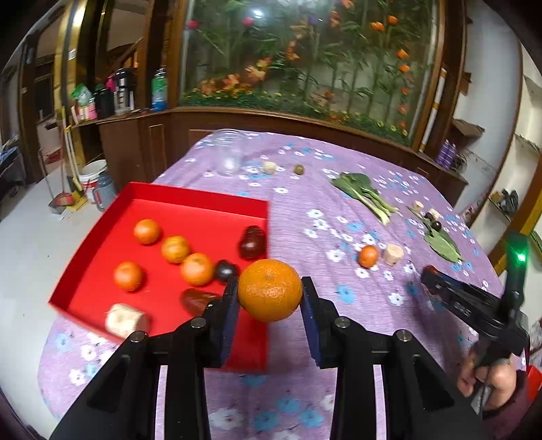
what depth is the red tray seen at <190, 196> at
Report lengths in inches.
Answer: 11.9 in
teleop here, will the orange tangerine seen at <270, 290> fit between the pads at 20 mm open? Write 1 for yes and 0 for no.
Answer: 0
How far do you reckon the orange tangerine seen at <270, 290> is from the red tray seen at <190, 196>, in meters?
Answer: 0.251 m
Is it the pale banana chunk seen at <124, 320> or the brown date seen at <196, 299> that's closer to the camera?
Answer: the pale banana chunk
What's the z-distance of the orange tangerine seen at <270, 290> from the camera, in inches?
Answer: 3.9 in
